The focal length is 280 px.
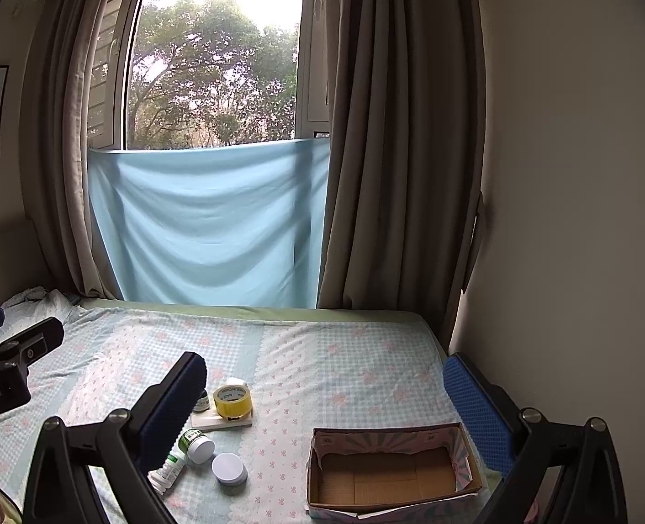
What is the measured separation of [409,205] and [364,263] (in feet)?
0.883

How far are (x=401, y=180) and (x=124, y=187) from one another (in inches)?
47.92

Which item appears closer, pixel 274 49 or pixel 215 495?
pixel 215 495

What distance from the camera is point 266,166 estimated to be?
107.3 cm

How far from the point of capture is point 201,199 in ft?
3.632

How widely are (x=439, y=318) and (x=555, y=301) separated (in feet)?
1.815

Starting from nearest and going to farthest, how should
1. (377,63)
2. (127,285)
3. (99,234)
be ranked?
1. (377,63)
2. (99,234)
3. (127,285)

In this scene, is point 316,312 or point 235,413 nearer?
point 235,413

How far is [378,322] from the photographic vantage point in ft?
3.193

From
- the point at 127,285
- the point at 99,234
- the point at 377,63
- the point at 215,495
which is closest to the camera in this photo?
the point at 215,495

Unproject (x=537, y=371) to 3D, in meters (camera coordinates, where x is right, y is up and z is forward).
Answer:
(0.580, -0.287, 0.544)

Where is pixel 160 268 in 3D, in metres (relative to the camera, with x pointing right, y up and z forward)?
(-0.796, -0.024, 1.209)

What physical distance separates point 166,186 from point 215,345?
0.739 meters

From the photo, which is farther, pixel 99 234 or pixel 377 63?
pixel 99 234

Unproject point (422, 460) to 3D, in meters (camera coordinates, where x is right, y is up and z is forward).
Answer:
(0.220, -0.432, 0.471)

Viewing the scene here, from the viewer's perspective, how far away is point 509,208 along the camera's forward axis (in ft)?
2.374

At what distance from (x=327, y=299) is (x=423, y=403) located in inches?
22.45

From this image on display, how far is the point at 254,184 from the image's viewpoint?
1099mm

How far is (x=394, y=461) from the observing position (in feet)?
1.575

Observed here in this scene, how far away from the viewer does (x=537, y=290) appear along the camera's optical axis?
1.940 feet

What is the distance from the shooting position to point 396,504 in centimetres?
32.0

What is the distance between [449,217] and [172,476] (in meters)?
1.111

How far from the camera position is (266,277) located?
4.109 ft
